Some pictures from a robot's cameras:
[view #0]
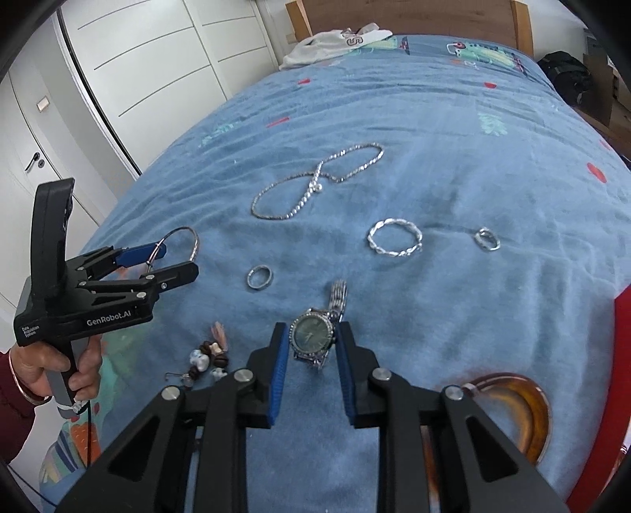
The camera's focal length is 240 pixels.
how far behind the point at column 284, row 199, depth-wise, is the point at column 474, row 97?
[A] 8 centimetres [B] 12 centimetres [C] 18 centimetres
A
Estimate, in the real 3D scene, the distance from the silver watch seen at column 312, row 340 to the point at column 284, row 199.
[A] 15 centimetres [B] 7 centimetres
A
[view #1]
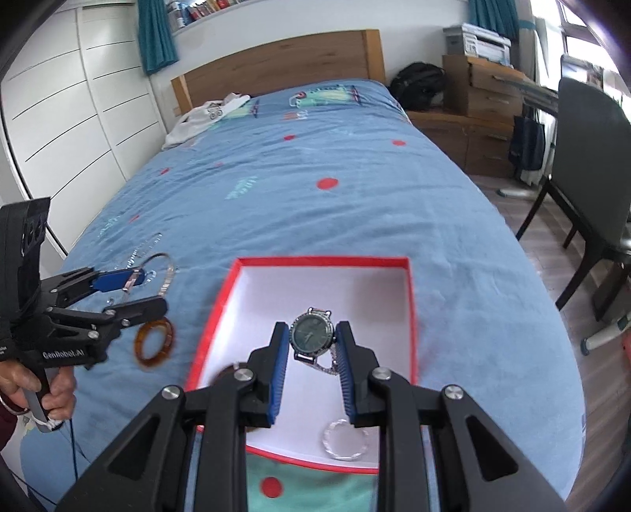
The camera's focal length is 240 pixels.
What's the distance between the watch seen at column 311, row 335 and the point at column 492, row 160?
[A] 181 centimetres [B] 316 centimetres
A
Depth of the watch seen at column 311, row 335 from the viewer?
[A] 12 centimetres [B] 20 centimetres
A
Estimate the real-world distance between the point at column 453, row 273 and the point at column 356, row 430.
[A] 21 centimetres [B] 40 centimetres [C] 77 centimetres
A
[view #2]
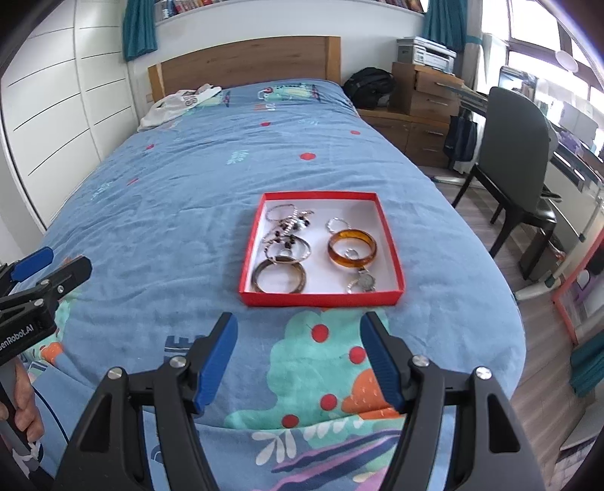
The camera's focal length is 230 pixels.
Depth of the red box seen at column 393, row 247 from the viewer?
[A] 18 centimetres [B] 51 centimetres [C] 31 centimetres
C
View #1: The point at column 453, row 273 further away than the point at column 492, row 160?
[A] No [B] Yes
A
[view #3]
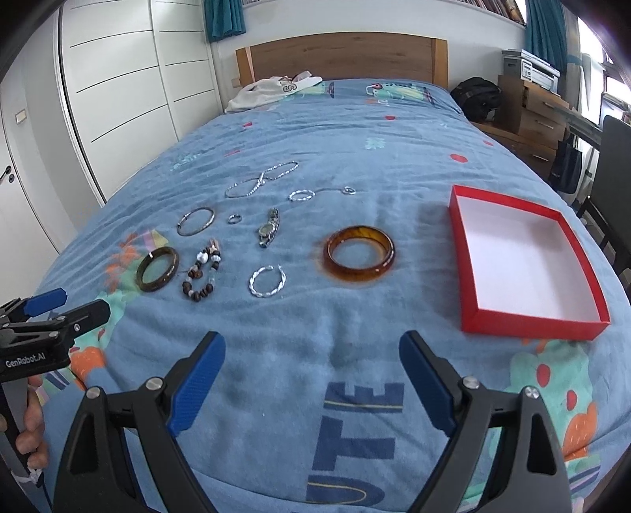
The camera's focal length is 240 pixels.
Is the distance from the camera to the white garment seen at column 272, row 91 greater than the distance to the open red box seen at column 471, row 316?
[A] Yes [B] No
A
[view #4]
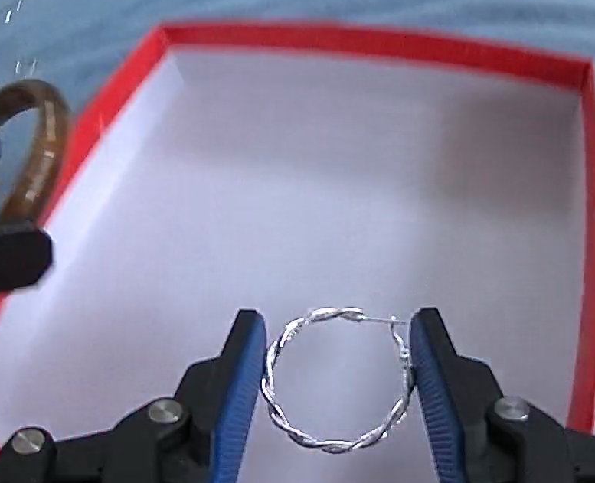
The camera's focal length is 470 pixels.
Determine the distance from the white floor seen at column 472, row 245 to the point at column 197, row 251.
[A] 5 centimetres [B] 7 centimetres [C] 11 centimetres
C
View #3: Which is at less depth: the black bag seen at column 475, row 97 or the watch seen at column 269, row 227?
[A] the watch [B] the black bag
A
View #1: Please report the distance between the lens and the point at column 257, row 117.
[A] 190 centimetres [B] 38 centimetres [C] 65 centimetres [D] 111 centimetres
D
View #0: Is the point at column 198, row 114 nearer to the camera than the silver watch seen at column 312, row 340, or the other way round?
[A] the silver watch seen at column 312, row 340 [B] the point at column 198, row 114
A
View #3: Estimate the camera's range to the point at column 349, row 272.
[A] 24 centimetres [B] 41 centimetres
A
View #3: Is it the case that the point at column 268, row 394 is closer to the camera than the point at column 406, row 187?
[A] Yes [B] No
A
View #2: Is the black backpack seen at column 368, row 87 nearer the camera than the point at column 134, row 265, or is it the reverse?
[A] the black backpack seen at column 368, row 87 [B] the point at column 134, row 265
B
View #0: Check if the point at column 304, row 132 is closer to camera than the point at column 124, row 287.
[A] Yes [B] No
B
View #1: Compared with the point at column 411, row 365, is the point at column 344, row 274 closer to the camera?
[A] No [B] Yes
A
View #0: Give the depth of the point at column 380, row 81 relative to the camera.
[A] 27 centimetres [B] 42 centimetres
B
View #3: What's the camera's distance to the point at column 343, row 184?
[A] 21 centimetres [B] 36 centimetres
B
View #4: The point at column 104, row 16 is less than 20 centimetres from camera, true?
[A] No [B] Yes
A
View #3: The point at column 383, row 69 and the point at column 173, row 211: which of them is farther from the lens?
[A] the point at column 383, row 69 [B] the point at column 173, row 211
A
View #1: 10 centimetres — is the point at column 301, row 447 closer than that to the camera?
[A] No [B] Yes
A
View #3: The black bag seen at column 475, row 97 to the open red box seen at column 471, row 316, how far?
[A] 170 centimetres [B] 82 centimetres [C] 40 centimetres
A
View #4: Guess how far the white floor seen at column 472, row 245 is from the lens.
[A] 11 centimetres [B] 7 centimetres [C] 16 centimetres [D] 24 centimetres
C
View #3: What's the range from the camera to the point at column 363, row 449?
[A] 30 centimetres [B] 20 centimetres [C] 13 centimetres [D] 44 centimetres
C
